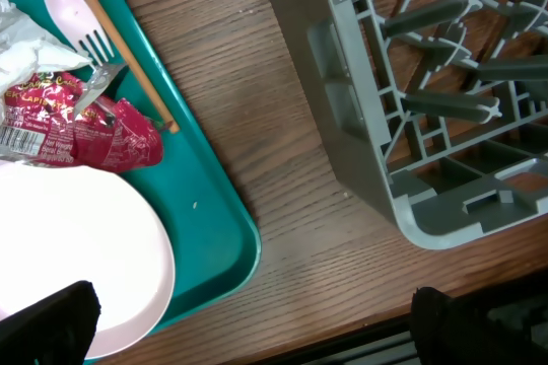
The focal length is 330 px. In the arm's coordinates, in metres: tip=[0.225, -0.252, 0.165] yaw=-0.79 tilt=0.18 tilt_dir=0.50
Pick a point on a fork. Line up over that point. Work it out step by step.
Fork: at (73, 16)
Going straight down, the gripper lands at: (243, 164)
Error right in the picture ≈ -0.113 m
Error up in the picture ≈ 0.103 m
Picture right, in the arm's axes = (cos(yaw), sin(yaw)) = (cos(-0.79), sin(-0.79)) = (0.704, -0.710)
Picture up, in the arm's axes = (-sin(yaw), cos(yaw)) = (0.710, 0.704)
Move = error right · picture right + error up · picture up = -0.113 · (0.704, -0.710) + 0.103 · (0.710, 0.704) = (-0.006, 0.153) m
Goal = tip + move = (0.225, -0.252) + (-0.006, 0.153) = (0.219, -0.099) m
Distance to move = √((-0.006)² + 0.153²) = 0.153 m
Lined up before moving (within 0.02 m)? 0.153 ≥ 0.02, so no
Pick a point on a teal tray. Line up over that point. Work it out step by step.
Teal tray: at (212, 232)
Going straight down, the gripper lands at: (243, 164)
Error right in the picture ≈ -0.027 m
Error up in the picture ≈ -0.058 m
Picture right, in the arm's axes = (cos(yaw), sin(yaw)) = (cos(-0.79), sin(-0.79)) = (0.704, -0.710)
Picture up, in the arm's axes = (-sin(yaw), cos(yaw)) = (0.710, 0.704)
Move = error right · picture right + error up · picture up = -0.027 · (0.704, -0.710) + (-0.058) · (0.710, 0.704) = (-0.060, -0.022) m
Goal = tip + move = (0.225, -0.252) + (-0.060, -0.022) = (0.165, -0.274) m
Distance to move = √((-0.060)² + (-0.022)²) = 0.064 m
Lined up before moving (within 0.02 m)? 0.064 ≥ 0.02, so no
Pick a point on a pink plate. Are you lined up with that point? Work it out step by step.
Pink plate: at (39, 228)
Going straight down, the gripper lands at: (243, 164)
Error right in the picture ≈ -0.167 m
Error up in the picture ≈ -0.052 m
Picture right, in the arm's axes = (cos(yaw), sin(yaw)) = (cos(-0.79), sin(-0.79)) = (0.704, -0.710)
Picture up, in the arm's axes = (-sin(yaw), cos(yaw)) = (0.710, 0.704)
Move = error right · picture right + error up · picture up = -0.167 · (0.704, -0.710) + (-0.052) · (0.710, 0.704) = (-0.154, 0.082) m
Goal = tip + move = (0.225, -0.252) + (-0.154, 0.082) = (0.071, -0.170) m
Distance to move = √((-0.154)² + 0.082²) = 0.174 m
Lined up (within 0.02 m)? 0.174 ≥ 0.02, so no
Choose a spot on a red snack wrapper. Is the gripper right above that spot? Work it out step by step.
Red snack wrapper: at (107, 138)
Going straight down, the gripper lands at: (243, 164)
Error right in the picture ≈ -0.096 m
Error up in the picture ≈ 0.024 m
Picture right, in the arm's axes = (cos(yaw), sin(yaw)) = (cos(-0.79), sin(-0.79)) = (0.704, -0.710)
Picture up, in the arm's axes = (-sin(yaw), cos(yaw)) = (0.710, 0.704)
Move = error right · picture right + error up · picture up = -0.096 · (0.704, -0.710) + 0.024 · (0.710, 0.704) = (-0.051, 0.085) m
Goal = tip + move = (0.225, -0.252) + (-0.051, 0.085) = (0.174, -0.167) m
Distance to move = √((-0.051)² + 0.085²) = 0.099 m
Lined up (within 0.02 m)? 0.099 ≥ 0.02, so no
